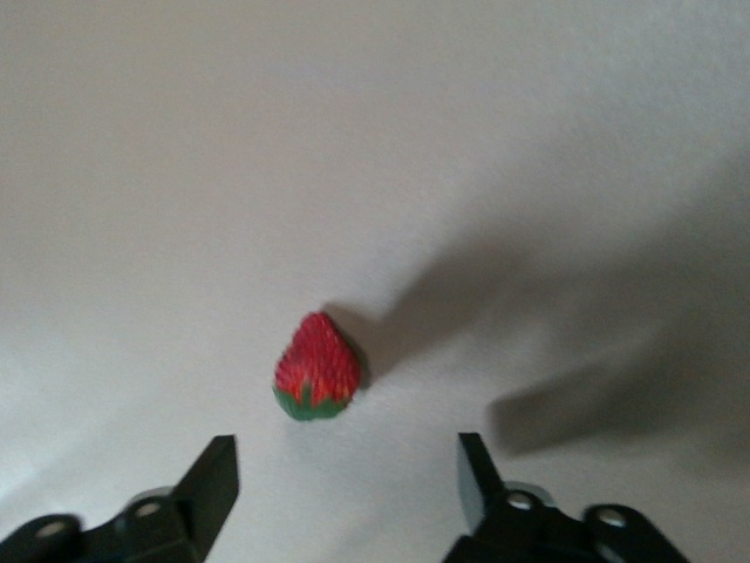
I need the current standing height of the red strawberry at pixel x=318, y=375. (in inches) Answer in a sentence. Its top is 0.9 inches up.
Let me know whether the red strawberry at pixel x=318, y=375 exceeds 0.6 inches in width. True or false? true
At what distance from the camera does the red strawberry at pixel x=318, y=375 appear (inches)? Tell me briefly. 6.4 inches from the camera.
